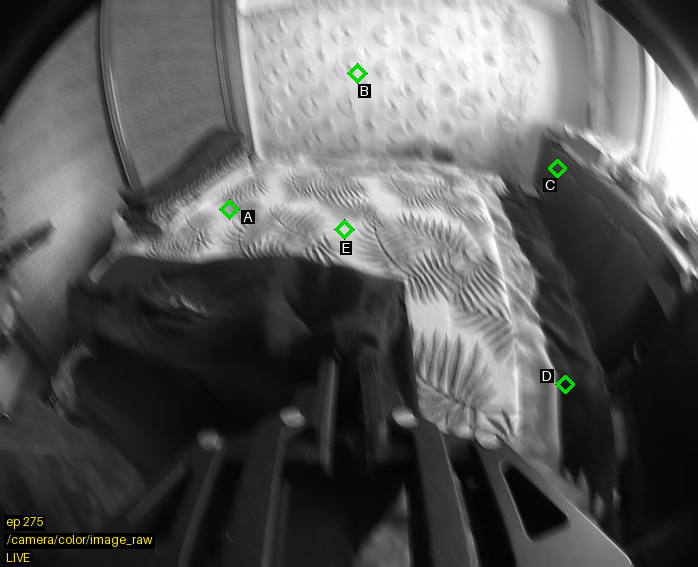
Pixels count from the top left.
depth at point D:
400 millimeters.
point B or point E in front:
Point E.
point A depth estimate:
446 millimeters.
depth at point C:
1282 millimeters.
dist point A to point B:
1894 millimeters.
